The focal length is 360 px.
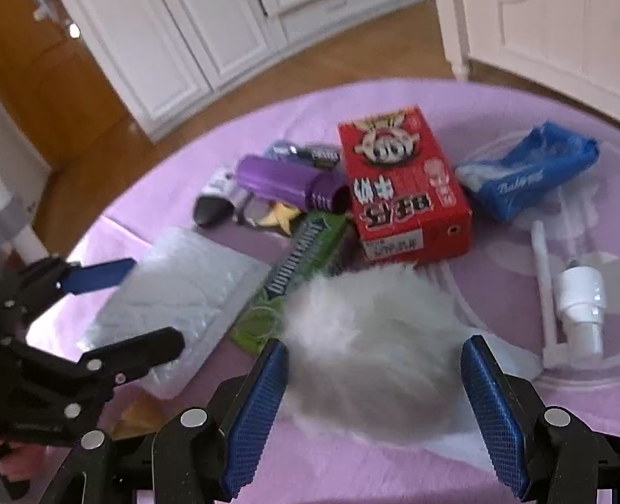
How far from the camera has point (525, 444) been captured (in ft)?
0.198

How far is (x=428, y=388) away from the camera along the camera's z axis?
0.341 ft

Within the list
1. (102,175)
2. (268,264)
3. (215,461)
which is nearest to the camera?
(215,461)

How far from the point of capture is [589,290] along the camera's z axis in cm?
12.1

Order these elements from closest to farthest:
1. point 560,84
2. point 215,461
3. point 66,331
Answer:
point 215,461 < point 66,331 < point 560,84

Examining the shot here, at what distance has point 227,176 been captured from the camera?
0.263 meters

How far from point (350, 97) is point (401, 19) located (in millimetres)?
2067

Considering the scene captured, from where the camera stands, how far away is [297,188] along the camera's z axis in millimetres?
205

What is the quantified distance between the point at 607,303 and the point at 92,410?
228mm

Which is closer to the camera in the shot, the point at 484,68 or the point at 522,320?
the point at 522,320

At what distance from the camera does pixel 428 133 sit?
18.3cm

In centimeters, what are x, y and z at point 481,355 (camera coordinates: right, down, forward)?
(4.9, 3.1, 9.4)

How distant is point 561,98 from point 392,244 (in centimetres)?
127.2

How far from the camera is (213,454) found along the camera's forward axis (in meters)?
0.071

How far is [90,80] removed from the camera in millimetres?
2144

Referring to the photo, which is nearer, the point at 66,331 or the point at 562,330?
the point at 562,330

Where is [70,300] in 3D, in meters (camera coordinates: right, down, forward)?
(-0.223, 0.042, 0.278)

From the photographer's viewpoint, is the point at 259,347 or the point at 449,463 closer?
the point at 449,463

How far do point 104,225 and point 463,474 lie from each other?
35.5 centimetres

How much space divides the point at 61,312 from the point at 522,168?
369 mm

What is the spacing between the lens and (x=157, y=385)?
7.23 inches

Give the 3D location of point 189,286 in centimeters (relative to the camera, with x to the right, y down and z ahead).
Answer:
(-7.4, 2.0, 21.3)

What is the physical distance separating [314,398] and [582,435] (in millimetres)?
81
